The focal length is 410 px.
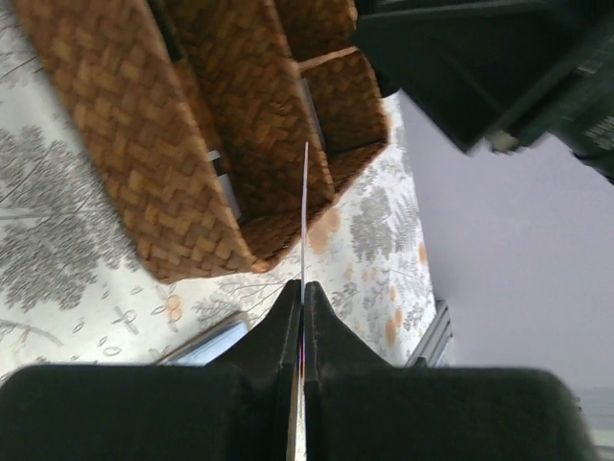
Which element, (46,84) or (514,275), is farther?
(514,275)

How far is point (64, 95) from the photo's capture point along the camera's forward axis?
0.207 meters

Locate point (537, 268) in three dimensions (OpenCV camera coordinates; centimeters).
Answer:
(40.6, 6.7, 71.7)

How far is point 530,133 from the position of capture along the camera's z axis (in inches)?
7.36

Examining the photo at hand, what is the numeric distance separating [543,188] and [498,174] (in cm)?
7.4

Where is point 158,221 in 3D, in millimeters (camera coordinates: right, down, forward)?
(-78, -5, 218)

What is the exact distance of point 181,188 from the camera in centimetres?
20.1

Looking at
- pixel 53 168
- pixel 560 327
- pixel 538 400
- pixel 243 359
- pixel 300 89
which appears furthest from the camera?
pixel 560 327

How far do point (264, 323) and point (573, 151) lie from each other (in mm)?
193

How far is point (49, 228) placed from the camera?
0.203 meters

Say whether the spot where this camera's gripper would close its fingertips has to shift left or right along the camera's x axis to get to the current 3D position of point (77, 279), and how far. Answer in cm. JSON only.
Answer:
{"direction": "left", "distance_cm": 11.7}

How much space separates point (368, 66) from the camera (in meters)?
0.390

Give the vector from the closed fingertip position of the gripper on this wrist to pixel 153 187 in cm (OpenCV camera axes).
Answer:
(-7.7, -4.2, 6.0)

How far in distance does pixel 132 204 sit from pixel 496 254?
2.251 ft

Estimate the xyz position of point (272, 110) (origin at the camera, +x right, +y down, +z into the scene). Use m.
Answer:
(-0.023, -0.081, 0.280)

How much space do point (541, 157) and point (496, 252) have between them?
18.1 centimetres

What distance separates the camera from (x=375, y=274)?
546 millimetres

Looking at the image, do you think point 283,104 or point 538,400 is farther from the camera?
point 283,104

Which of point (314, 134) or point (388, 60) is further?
point (314, 134)

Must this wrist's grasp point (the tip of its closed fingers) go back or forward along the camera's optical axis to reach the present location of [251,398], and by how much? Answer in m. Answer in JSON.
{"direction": "back", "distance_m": 0.110}

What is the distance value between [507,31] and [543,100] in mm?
33

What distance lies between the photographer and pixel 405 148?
725 millimetres

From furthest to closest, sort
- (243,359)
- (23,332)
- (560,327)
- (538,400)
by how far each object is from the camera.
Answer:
(560,327)
(23,332)
(243,359)
(538,400)

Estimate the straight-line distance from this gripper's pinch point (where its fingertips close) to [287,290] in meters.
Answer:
0.021

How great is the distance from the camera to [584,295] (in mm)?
691

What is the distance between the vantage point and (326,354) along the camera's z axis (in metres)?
0.080

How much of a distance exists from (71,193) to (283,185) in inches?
5.52
